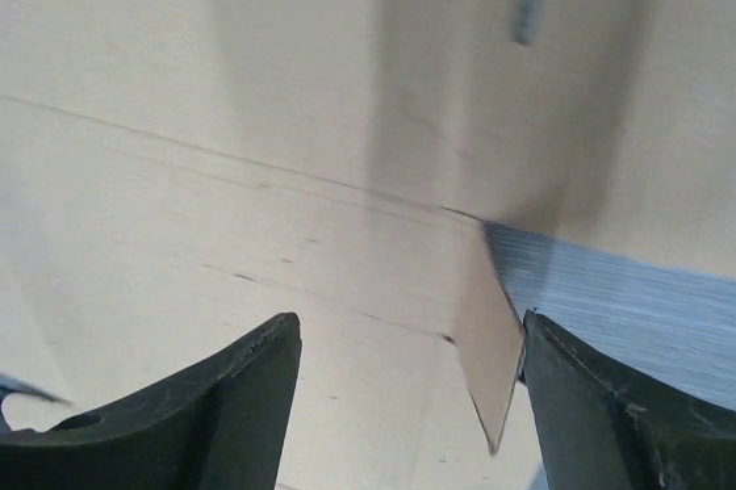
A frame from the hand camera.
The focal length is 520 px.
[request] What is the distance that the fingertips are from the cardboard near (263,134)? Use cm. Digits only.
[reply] 9.0
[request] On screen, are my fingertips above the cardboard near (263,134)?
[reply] no
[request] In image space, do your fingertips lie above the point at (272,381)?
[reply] yes
